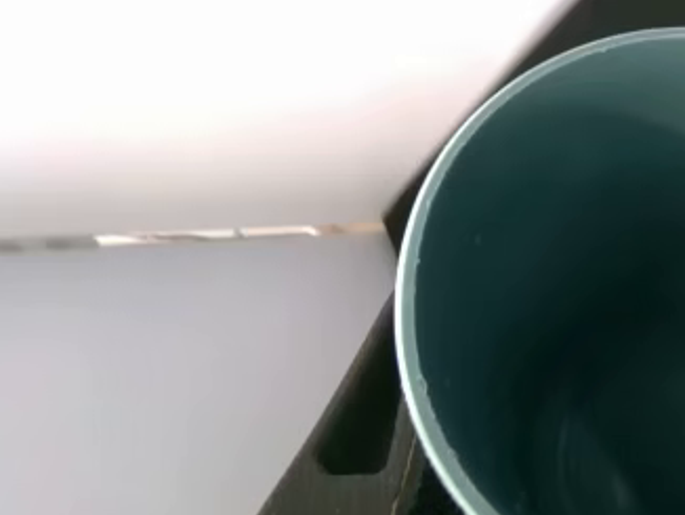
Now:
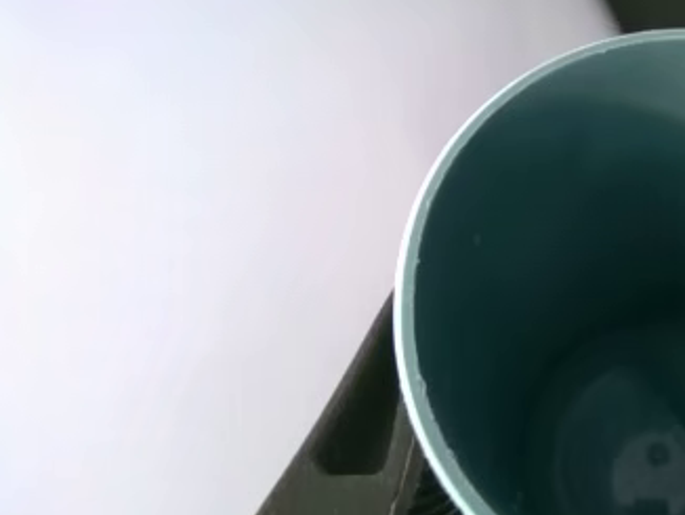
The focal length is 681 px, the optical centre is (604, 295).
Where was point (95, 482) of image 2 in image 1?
out of view
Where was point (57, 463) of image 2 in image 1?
out of view
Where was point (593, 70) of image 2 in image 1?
on the gripper
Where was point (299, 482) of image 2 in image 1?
on the gripper
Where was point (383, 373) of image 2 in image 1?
on the gripper
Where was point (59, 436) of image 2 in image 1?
out of view
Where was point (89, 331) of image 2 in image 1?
out of view
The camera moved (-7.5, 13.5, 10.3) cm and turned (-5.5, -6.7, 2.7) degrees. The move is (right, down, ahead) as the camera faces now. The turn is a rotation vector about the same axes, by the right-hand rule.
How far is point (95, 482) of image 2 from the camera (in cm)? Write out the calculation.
Same point in image 1: out of view, so can't triangulate
Estimated depth ≈ 37.5 cm
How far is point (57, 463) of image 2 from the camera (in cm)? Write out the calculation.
Same point in image 1: out of view, so can't triangulate
Estimated depth ≈ 37.1 cm
